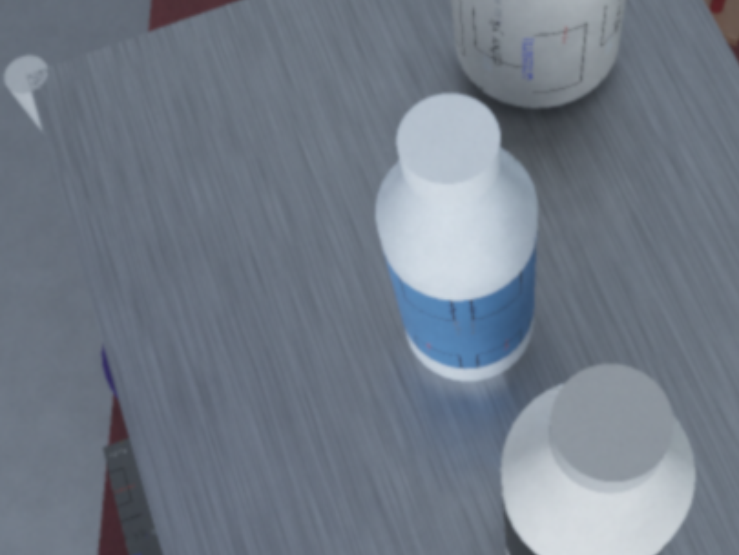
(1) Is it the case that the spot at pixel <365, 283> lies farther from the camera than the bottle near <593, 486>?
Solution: Yes.
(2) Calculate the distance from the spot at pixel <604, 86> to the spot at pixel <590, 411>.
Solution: 259 millimetres or so.
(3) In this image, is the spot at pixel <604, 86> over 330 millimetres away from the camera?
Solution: Yes.
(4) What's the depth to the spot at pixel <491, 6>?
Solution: Estimated at 428 millimetres.
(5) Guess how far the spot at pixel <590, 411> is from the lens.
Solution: About 262 millimetres from the camera.
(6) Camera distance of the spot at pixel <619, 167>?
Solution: The spot at pixel <619, 167> sits about 471 millimetres away.
